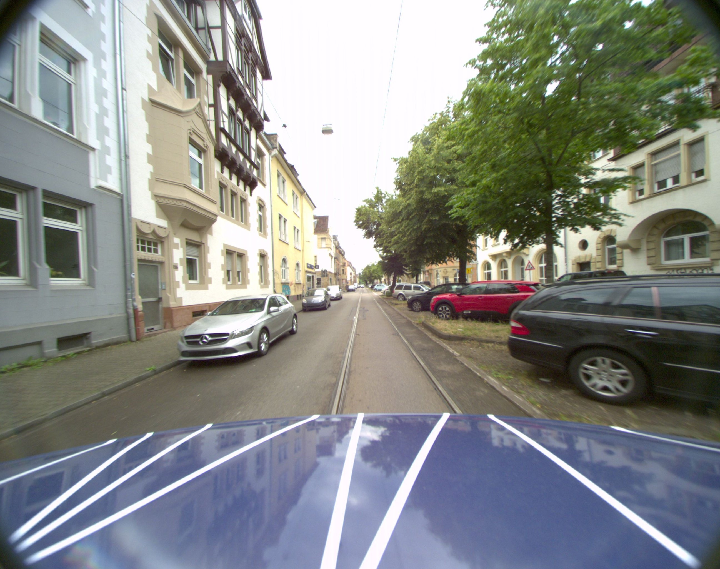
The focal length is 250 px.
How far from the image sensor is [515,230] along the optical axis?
216 inches

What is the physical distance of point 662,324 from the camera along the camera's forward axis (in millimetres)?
2688

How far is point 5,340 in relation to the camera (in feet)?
15.5

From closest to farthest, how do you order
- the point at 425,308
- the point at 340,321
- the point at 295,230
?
the point at 340,321 < the point at 425,308 < the point at 295,230

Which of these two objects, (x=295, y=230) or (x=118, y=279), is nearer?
(x=118, y=279)

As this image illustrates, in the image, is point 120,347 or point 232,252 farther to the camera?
point 232,252

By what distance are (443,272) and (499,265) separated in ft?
68.3

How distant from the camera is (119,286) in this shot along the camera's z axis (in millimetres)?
6985

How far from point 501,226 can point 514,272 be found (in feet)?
79.8

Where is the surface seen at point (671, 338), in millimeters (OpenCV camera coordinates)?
(3162, 518, 2579)

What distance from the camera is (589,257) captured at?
1697cm

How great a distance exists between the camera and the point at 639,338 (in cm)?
276

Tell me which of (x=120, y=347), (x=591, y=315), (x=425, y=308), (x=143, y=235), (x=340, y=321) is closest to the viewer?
(x=591, y=315)

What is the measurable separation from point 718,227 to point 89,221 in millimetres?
21725

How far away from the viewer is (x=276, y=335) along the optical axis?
6.76 metres

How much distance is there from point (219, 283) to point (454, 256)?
1148cm

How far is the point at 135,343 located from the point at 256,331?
434cm

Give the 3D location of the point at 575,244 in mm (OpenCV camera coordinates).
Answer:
(15340, -3034, 18154)

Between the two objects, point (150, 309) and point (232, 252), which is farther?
point (232, 252)

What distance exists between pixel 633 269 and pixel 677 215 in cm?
323

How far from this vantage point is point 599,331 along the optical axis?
2899 millimetres

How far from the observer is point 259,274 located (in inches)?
646

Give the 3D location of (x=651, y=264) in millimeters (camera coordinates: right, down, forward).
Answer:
(15307, -1179, 13337)
